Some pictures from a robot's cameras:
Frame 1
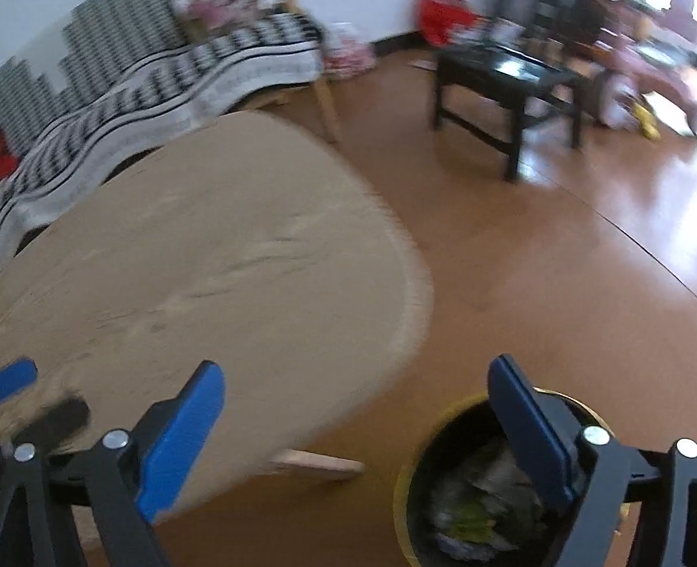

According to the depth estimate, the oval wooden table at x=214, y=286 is 0.280 metres from the camera.
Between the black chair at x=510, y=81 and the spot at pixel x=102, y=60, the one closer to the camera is the black chair at x=510, y=81.
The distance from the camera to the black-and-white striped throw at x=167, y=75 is 0.814 metres.
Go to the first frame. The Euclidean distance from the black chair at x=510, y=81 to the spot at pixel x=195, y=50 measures 0.919 metres.
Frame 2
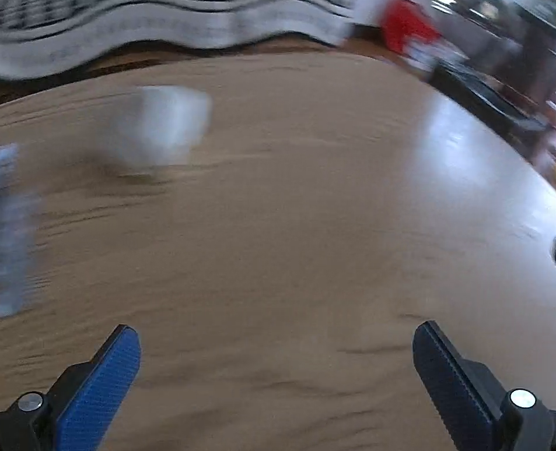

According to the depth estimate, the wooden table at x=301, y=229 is 0.256 metres from the camera.
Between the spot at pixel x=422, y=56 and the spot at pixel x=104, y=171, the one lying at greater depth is the spot at pixel x=422, y=56.
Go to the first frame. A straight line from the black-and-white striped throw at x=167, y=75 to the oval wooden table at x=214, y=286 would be 0.897 metres long.
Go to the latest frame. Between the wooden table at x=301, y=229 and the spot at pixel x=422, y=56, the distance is 2.168 metres.
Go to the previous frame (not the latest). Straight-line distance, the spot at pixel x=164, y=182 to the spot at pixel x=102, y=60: 1.199 metres.
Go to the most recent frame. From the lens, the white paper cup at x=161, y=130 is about 0.236 metres away.
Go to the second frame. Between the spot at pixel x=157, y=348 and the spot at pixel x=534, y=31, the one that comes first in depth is the spot at pixel x=157, y=348.
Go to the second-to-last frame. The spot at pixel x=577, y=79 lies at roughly 0.744 metres from the camera.
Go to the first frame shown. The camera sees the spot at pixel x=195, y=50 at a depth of 0.870 metres.
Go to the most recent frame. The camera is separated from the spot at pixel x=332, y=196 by 0.285 metres.
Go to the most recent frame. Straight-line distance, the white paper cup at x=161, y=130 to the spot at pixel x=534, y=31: 1.694 metres.
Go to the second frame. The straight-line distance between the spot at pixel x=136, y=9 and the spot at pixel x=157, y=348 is 0.812 metres.
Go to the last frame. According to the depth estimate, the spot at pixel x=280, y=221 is 0.258 metres from the camera.
